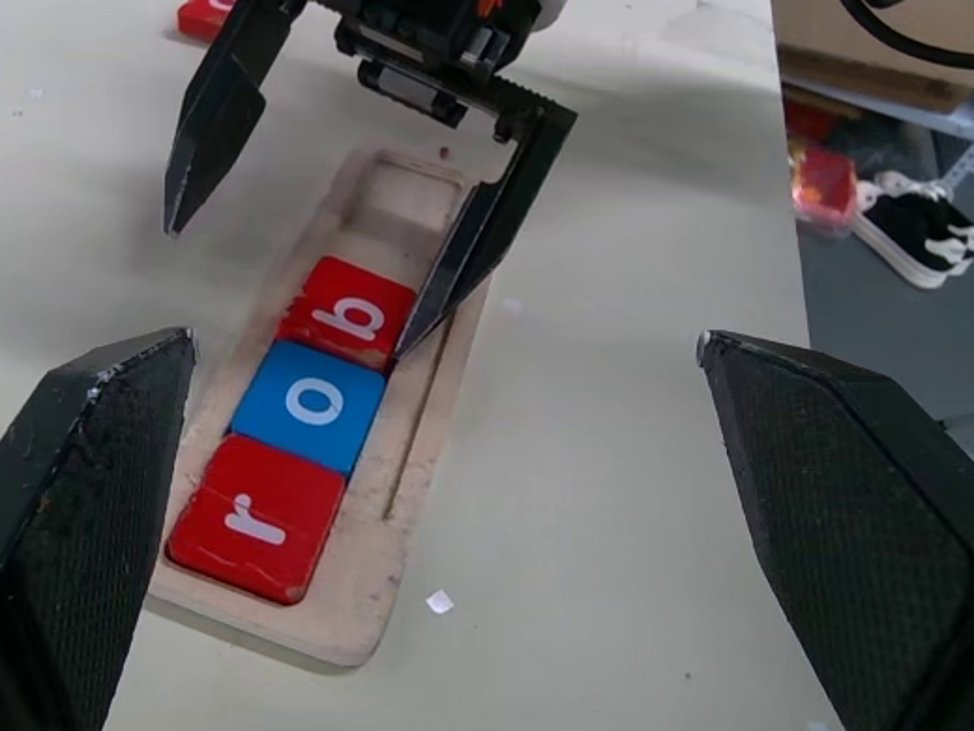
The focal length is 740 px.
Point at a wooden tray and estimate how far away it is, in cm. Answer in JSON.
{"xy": [384, 216], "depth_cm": 24.0}
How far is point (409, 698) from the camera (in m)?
0.150
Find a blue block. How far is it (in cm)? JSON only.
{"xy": [309, 403], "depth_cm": 18.4}
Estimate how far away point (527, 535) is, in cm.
17.8
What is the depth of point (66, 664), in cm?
6.5
